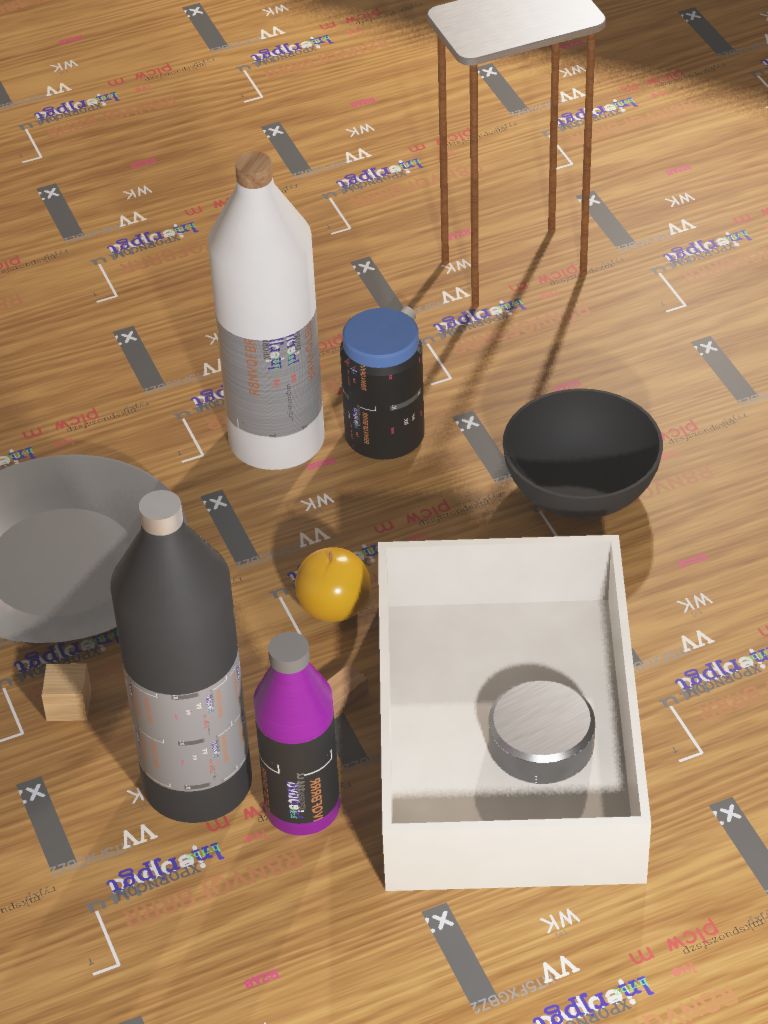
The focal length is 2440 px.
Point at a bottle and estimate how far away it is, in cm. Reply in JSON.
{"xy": [181, 666], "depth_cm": 179.3}
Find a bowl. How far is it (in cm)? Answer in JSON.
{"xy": [582, 452], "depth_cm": 219.6}
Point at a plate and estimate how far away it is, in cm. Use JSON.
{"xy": [65, 543], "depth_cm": 214.0}
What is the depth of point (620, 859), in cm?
184.8
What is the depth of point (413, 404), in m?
2.168
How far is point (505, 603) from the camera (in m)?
2.075
